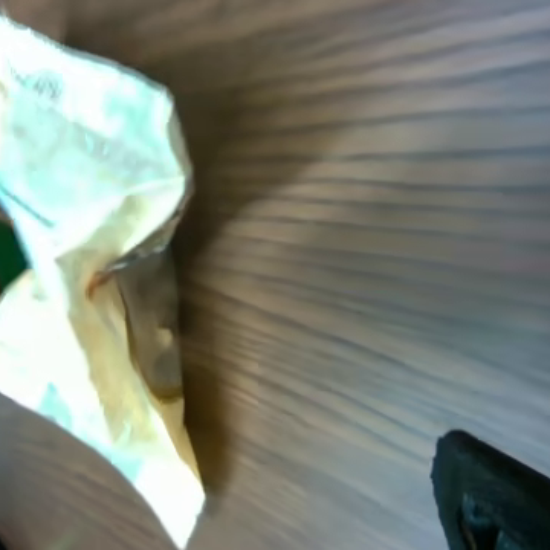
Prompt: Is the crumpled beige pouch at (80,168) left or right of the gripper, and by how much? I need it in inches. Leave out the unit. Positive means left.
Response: 1.4

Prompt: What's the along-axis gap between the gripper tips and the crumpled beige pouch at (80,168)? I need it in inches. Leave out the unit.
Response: 2.7

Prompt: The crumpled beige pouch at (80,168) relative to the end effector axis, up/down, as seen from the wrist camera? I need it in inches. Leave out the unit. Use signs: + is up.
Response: 1.5

